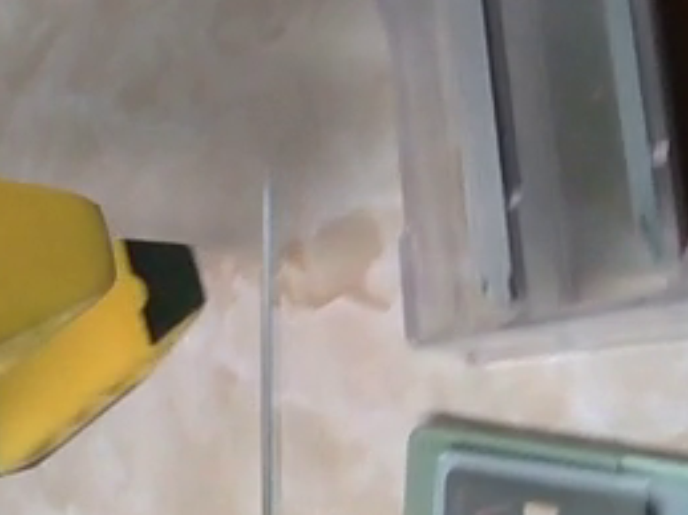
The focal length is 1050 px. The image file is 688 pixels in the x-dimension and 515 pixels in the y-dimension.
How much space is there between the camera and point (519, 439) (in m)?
0.257

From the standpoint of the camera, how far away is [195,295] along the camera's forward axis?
0.727ft

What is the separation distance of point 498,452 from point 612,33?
0.388ft

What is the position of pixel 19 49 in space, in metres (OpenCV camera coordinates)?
(-0.136, -0.087, 0.430)

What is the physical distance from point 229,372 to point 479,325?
0.095 metres

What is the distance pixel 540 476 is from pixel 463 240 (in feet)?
0.208

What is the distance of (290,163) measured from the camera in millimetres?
319

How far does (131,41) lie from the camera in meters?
0.378

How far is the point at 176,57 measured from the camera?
36.0cm

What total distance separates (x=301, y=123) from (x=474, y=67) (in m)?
0.115

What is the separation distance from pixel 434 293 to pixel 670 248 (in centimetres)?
10.7

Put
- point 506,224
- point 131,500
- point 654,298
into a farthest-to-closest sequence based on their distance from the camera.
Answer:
point 131,500
point 654,298
point 506,224

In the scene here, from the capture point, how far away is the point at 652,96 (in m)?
0.184

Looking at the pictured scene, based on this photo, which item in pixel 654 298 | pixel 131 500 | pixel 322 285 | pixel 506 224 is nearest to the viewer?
pixel 506 224

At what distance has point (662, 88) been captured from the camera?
18.7 cm

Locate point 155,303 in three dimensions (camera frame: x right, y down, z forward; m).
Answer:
(-0.040, 0.010, 0.221)

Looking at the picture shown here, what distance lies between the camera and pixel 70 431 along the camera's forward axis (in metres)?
0.228

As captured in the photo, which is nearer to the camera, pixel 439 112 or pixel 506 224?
pixel 506 224

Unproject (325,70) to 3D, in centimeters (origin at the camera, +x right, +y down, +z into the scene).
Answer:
(-0.6, -5.5, 31.1)

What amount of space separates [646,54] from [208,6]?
0.645 feet

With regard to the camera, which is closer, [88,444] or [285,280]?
[285,280]

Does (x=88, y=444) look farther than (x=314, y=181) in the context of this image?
Yes

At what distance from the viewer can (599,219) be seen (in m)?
0.249
